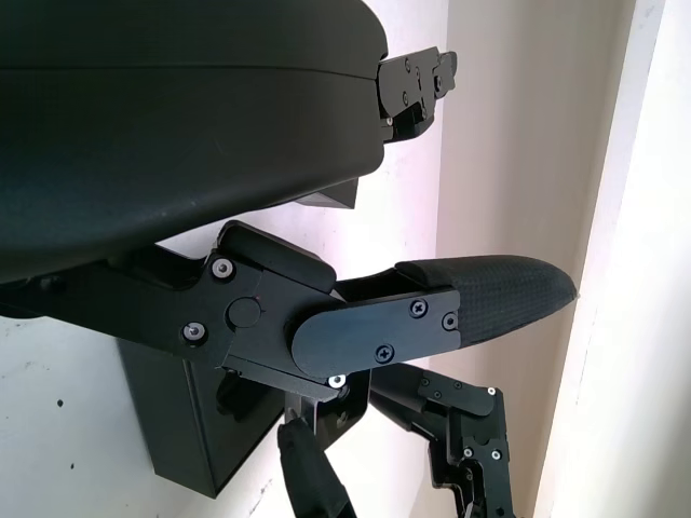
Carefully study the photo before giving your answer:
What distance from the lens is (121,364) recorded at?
14.6cm

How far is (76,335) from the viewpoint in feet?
0.431
